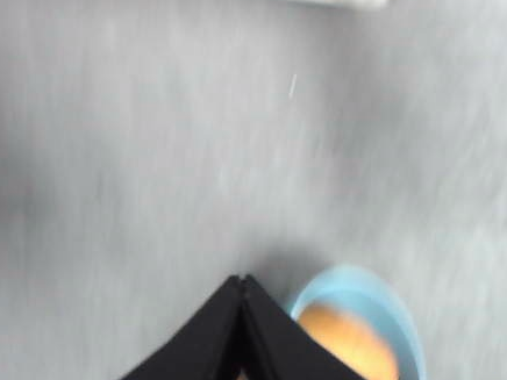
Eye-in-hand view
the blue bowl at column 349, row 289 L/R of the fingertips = Right
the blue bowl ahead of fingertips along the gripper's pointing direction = 201 millimeters
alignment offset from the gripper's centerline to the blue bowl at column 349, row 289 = Right: 72 millimeters, down: 117 millimeters
